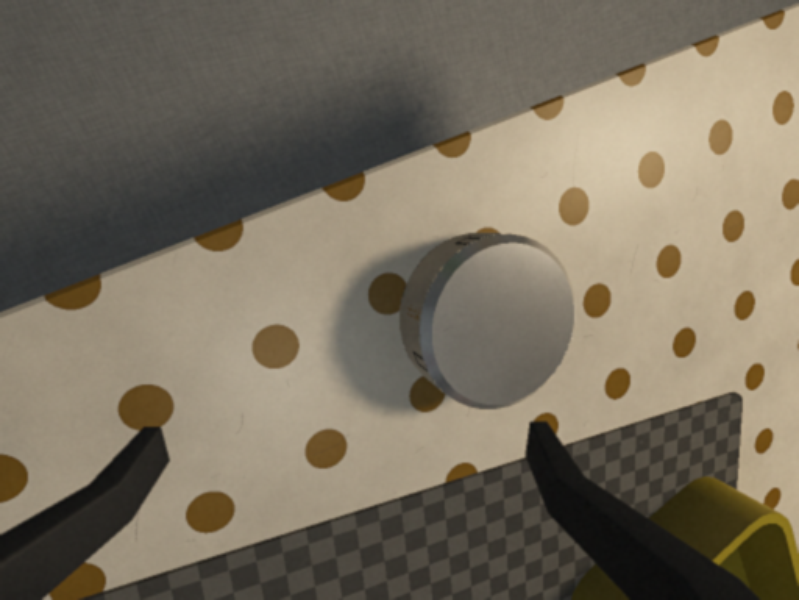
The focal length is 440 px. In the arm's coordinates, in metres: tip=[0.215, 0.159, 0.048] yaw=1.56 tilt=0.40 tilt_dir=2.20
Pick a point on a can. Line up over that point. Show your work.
Can: at (487, 317)
Where the gripper would land: (290, 326)
Gap right in the picture ≈ 0.084 m
Gap up in the picture ≈ 0.005 m
Picture right, in the arm's axes = (cos(yaw), sin(yaw)) = (cos(1.56), sin(1.56)) = (0.011, 1.000)
Picture up, in the arm's axes = (-sin(yaw), cos(yaw)) = (-1.000, 0.011)
Move = gap right × picture right + gap up × picture up = 0.084 × (0.011, 1.000) + 0.005 × (-1.000, 0.011) = (-0.004, 0.084) m
Target = tip + move = (0.215, 0.159) + (-0.004, 0.084) = (0.211, 0.243) m
Length of the move = √((-0.004)² + 0.084²) = 0.084 m
Lined up already (within 0.02 m)? 0.084 ≥ 0.02, so no
